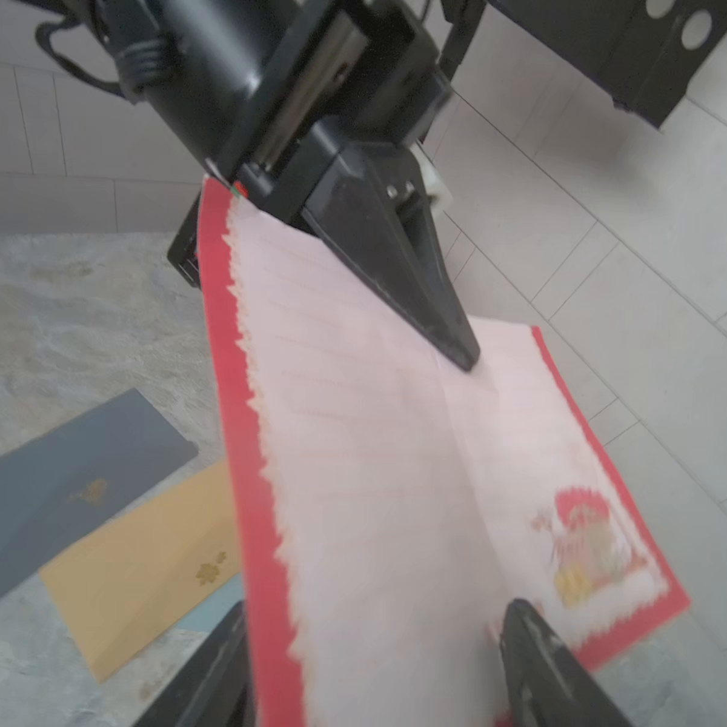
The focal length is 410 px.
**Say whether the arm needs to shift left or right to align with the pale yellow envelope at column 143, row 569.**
Left.

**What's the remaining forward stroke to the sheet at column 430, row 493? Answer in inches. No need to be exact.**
1in.

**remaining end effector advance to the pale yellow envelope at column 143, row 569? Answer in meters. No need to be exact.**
0.21m.

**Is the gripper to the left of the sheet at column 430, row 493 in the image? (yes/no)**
Yes.

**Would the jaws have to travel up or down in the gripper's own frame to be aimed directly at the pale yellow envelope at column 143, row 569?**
Down.

